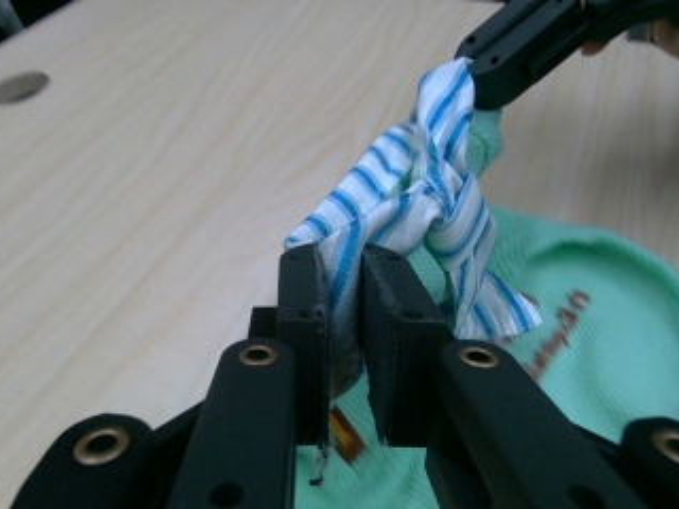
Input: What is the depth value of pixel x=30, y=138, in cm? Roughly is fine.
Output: About 31 cm
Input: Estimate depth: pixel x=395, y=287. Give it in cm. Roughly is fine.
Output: About 8 cm
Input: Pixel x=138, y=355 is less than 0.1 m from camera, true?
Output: No
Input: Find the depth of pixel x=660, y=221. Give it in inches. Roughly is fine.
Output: About 10 in
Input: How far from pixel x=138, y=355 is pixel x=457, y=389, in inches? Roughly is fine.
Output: About 7 in
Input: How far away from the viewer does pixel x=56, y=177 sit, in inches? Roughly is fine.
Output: About 11 in
